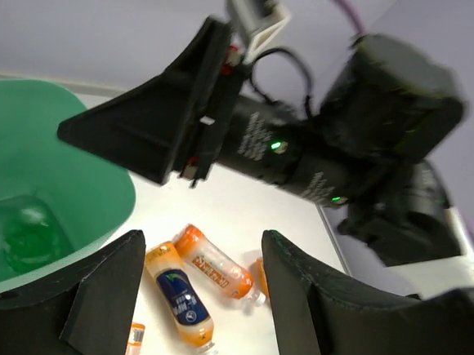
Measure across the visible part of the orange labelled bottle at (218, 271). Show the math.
Physical size ≈ 5.7 cm
Edge pixels: (211, 280), (230, 258)
Size in pixels = √((230 − 211)² + (280 − 258)²) = 29 px
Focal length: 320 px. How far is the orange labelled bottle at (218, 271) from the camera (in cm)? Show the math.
Distance = focal length × physical size / size in pixels = 320 × 5.7 / 29 = 62.9 cm
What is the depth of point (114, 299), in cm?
10.4
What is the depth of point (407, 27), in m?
0.769
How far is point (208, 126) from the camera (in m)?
0.206
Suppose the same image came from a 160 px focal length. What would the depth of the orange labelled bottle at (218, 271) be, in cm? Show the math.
Distance = focal length × physical size / size in pixels = 160 × 5.7 / 29 = 31.4 cm
